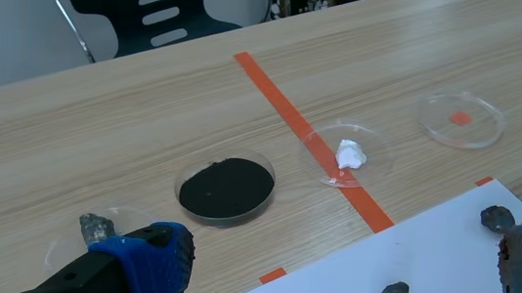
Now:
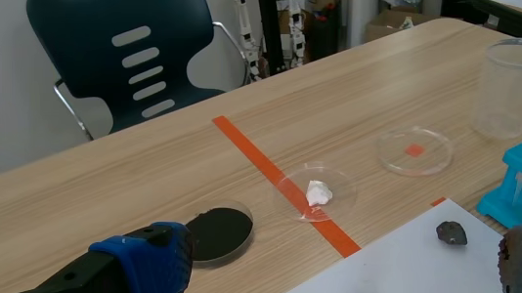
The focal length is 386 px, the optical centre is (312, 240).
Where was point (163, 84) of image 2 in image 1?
[176, 10]
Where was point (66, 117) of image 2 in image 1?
[67, 34]
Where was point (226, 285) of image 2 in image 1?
[239, 249]
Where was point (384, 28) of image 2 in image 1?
out of view
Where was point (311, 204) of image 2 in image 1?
[341, 167]
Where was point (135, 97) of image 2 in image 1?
[144, 21]
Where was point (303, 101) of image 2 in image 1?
[338, 46]
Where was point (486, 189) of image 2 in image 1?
out of view
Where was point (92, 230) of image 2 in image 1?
[90, 167]
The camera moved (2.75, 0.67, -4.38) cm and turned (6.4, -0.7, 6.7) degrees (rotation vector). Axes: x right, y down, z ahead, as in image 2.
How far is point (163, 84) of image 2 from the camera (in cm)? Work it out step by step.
Match in image 1: (176, 10)
Lens distortion: small
Without the rotation = (176, 10) rotated by (-6.4, 0.7, -6.7) degrees = (167, 81)
Shift in x = 167 - 163 = 4 px, too small to triangulate
Estimated depth ~ 116.7 cm
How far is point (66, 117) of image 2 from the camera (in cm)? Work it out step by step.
Match in image 1: (67, 34)
Lens distortion: small
Without the rotation = (67, 34) rotated by (-6.4, 0.7, -6.7) degrees = (66, 115)
Shift in y = 115 - 117 = -2 px, too small to triangulate
Estimated depth ~ 133.2 cm
